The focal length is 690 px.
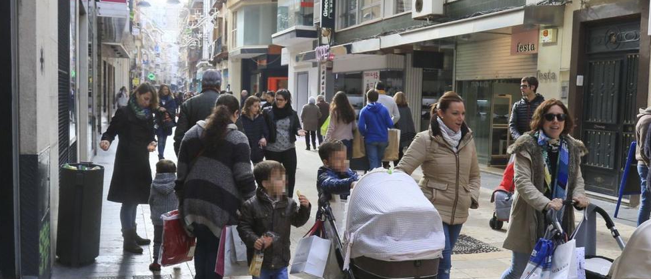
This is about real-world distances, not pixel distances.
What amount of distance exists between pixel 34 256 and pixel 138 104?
89.3 inches

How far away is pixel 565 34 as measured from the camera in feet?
39.9

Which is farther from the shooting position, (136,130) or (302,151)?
(302,151)

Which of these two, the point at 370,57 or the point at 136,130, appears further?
the point at 370,57

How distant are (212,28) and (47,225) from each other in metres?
47.4

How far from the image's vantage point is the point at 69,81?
869cm

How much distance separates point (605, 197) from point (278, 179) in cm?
859

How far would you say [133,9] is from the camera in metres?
36.7

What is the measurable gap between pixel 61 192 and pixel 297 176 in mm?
7688

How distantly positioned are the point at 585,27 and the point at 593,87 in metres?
1.05

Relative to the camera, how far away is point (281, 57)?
3399 centimetres

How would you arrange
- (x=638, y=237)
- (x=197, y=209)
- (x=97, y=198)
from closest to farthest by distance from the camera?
(x=638, y=237)
(x=197, y=209)
(x=97, y=198)

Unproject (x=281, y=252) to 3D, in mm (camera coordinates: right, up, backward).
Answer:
(-289, -735, -4457)

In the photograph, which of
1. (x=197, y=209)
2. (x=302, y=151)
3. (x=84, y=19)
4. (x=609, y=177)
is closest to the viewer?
(x=197, y=209)

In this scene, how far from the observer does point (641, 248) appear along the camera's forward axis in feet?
10.8

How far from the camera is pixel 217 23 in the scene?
47775mm

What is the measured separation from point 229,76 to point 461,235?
34.2m

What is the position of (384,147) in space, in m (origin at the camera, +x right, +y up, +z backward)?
(0.94, -0.12, -10.96)

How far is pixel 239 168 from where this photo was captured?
5.12 meters

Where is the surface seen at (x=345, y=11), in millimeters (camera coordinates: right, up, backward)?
(685, 4452, -23989)

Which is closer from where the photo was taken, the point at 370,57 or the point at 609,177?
the point at 609,177

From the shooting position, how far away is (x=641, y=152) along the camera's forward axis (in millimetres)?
8433

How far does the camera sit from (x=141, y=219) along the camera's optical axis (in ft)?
29.5
